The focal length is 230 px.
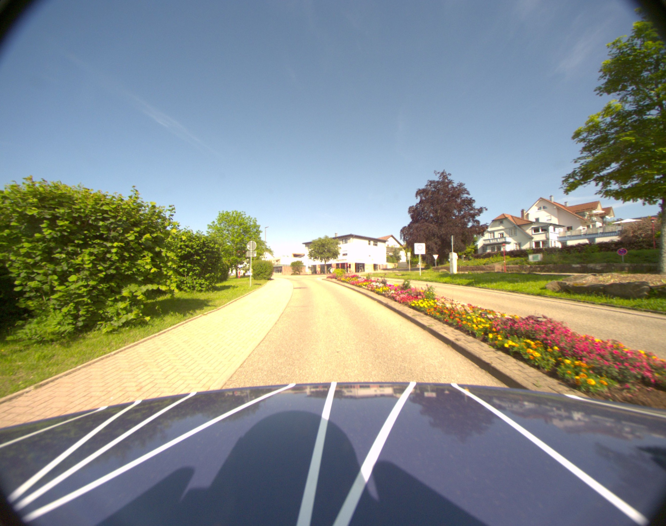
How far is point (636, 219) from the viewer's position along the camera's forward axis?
37.1m

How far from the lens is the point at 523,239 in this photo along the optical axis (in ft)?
142

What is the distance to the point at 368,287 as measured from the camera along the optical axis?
1351 cm

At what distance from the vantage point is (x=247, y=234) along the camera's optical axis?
36936 mm

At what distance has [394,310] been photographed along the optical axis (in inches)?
300

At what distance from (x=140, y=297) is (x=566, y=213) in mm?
72566

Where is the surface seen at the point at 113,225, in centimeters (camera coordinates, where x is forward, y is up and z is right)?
(488, 83, -461)

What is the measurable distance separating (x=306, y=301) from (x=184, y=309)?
484 centimetres

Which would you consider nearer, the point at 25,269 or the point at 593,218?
the point at 25,269

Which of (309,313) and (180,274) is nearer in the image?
(309,313)

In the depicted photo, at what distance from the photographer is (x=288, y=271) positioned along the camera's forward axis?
7630 centimetres

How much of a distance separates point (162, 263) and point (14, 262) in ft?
7.05

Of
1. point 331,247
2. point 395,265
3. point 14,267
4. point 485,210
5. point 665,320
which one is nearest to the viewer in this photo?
point 14,267

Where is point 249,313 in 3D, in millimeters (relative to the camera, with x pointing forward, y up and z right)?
(8163, -1676, -2967)

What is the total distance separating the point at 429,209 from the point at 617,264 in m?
23.2

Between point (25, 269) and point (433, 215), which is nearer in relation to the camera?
point (25, 269)

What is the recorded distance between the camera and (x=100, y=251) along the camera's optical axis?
15.0 feet

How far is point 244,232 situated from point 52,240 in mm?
35809

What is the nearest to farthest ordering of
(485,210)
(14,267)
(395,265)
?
(14,267)
(485,210)
(395,265)

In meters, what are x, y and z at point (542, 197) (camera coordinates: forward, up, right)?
(53.89, 15.77, 47.84)

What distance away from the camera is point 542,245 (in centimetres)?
4092

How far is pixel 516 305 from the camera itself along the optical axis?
336 inches

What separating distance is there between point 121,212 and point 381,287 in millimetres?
10408
